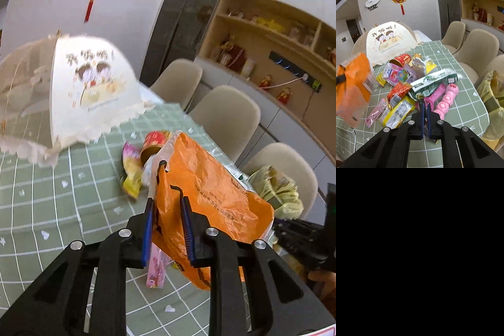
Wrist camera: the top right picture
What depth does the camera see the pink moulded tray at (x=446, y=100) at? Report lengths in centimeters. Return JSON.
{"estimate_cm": 18.9}

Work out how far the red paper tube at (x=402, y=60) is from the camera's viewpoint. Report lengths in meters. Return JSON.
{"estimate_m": 0.293}

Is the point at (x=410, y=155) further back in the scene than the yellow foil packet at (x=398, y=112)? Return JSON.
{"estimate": false}

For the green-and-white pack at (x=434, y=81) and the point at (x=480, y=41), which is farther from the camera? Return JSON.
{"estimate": "point at (x=480, y=41)"}

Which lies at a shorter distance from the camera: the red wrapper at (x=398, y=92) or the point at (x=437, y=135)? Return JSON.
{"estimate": "point at (x=437, y=135)"}

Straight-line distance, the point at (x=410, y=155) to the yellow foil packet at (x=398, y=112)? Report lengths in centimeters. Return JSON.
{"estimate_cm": 11.7}

